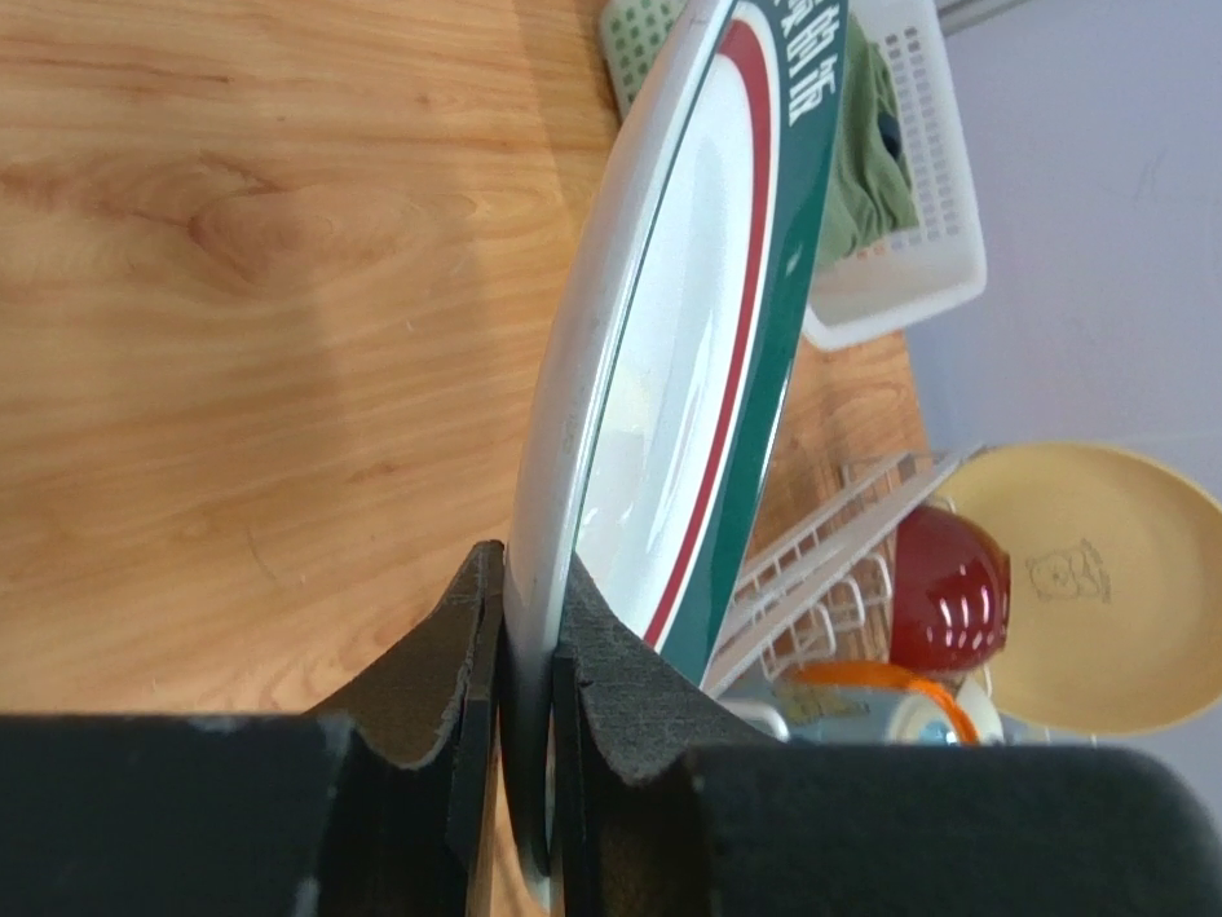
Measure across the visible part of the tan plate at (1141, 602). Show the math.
Actual size ≈ 18.5 cm
Edge pixels: (1077, 443), (1153, 730)
Size in pixels = √((1153 − 1077)² + (730 − 443)²) = 297 px
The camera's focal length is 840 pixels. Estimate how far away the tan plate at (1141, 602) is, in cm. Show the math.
Depth = focal length × actual size / size in pixels = 840 × 18.5 / 297 = 52.3 cm
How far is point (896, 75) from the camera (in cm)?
65.9
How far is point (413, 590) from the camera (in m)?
0.36
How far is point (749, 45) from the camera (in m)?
0.17
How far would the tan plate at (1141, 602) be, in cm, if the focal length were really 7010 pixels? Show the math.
Depth = focal length × actual size / size in pixels = 7010 × 18.5 / 297 = 436.6 cm
